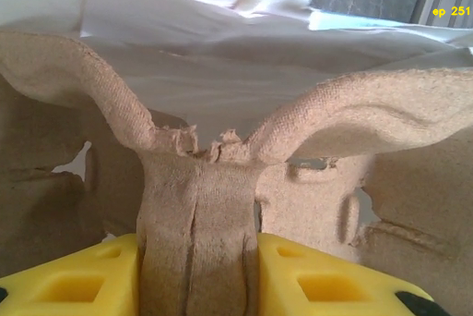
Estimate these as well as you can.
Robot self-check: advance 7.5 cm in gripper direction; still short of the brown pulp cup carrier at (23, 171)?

No

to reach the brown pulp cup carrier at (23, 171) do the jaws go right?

No

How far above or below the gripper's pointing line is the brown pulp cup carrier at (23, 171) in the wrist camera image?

0.2 cm up

